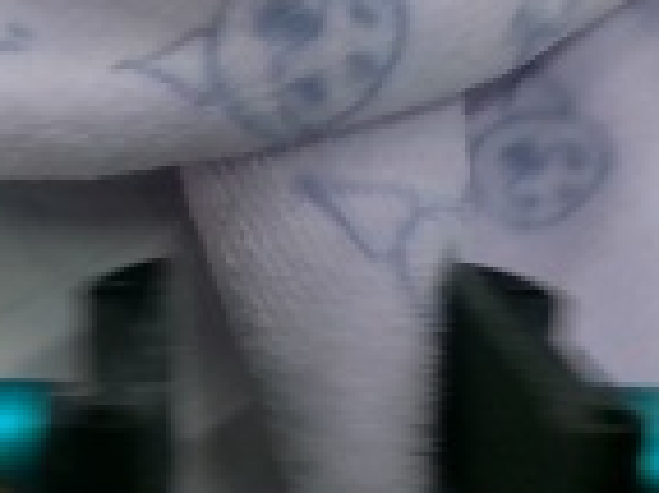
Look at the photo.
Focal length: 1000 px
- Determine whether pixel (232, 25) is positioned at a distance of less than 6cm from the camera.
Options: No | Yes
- No
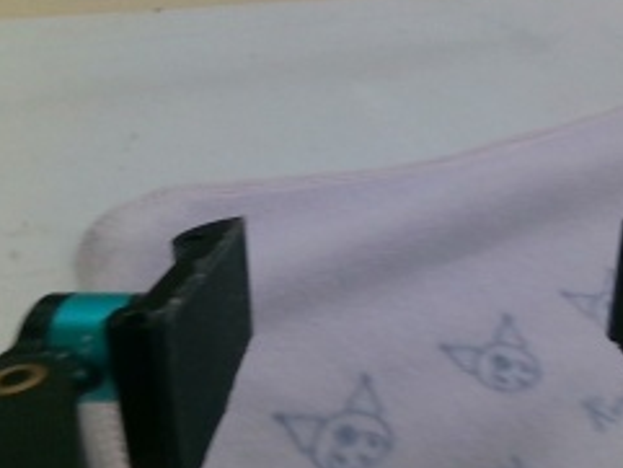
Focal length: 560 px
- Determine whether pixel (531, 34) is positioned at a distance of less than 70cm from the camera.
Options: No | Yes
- Yes
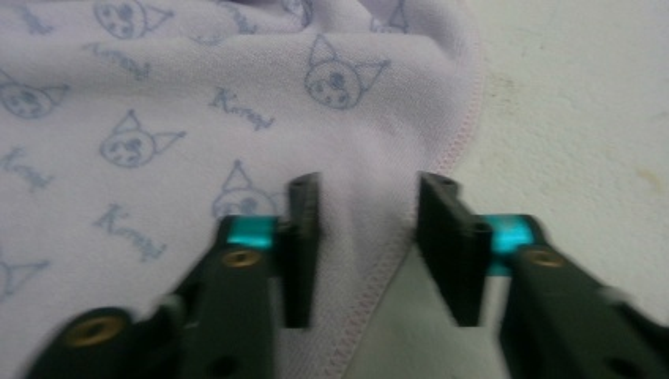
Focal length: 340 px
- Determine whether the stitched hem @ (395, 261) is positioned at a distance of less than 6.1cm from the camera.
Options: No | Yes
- No
